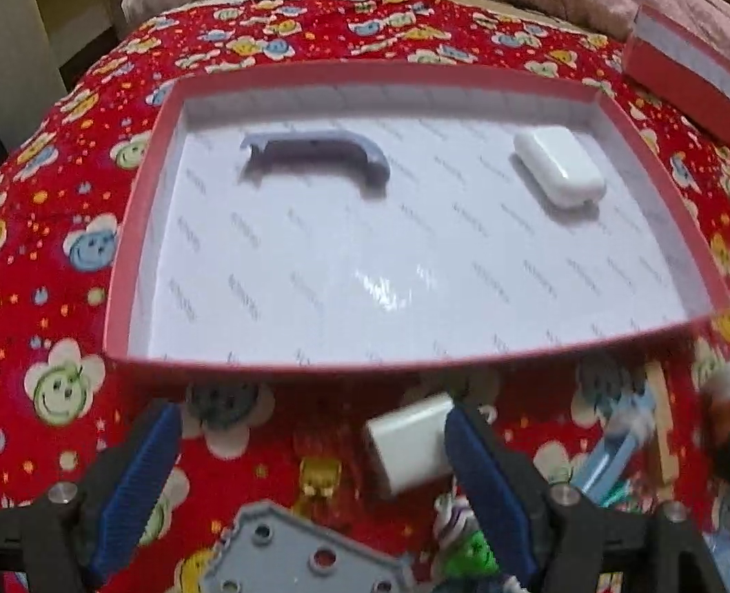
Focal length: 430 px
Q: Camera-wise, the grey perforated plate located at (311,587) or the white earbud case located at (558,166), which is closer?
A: The grey perforated plate
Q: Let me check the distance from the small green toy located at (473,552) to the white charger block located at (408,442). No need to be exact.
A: 44 mm
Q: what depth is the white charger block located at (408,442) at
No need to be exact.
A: 124 mm
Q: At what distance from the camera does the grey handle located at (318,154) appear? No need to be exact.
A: 206 mm
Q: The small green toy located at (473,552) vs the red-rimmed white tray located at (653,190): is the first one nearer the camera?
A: Yes
